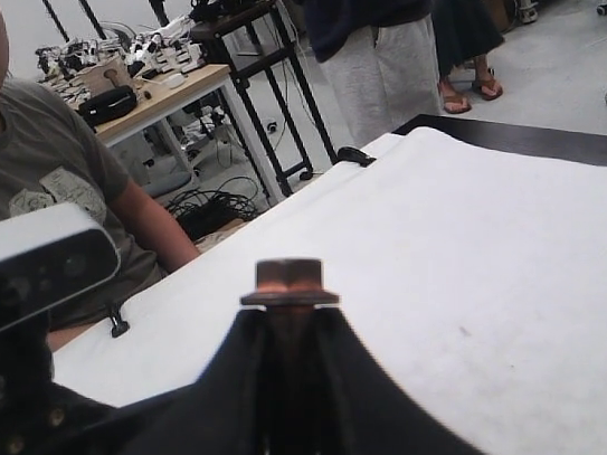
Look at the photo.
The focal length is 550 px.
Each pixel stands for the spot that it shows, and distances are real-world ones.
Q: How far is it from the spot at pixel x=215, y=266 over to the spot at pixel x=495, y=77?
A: 236.3 cm
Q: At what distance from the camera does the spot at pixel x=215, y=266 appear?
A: 69.2 cm
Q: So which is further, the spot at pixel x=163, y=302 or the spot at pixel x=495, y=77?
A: the spot at pixel x=495, y=77
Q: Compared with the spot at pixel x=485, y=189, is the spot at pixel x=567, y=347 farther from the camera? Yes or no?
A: no
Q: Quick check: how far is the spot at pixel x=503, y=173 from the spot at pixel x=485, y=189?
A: 3.3 cm
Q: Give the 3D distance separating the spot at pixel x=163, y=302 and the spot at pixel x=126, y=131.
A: 105.8 cm
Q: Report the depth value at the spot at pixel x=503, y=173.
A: 63.4 cm
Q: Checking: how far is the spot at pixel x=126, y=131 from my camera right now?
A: 159.1 cm
